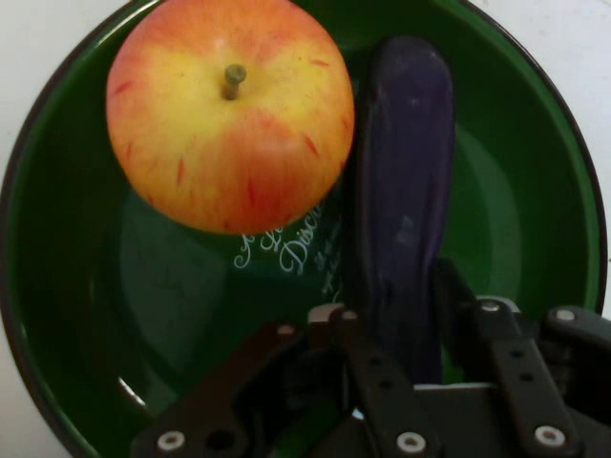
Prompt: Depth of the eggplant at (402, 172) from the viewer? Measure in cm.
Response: Somewhere near 20 centimetres.

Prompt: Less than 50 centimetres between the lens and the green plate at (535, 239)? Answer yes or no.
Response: yes

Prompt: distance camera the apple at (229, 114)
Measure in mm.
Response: Depth: 170 millimetres.

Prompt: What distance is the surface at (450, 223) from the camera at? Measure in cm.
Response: The depth is 24 centimetres.

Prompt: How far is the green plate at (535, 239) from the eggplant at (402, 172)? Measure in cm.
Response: It's about 7 centimetres.

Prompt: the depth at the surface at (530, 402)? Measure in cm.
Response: It's about 10 centimetres away.

